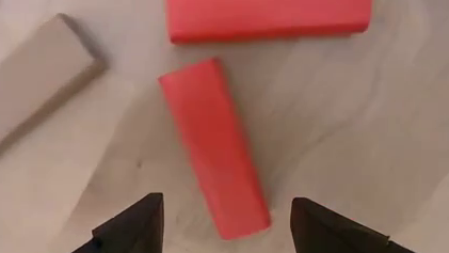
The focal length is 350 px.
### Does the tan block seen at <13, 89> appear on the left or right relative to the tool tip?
left

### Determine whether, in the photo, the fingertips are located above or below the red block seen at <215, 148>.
below

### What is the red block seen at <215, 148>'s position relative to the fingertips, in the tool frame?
0.5 cm left, then 1.0 cm up, then 3.7 cm forward

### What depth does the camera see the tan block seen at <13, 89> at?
13.6 cm

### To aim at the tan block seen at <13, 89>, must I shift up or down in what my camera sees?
up

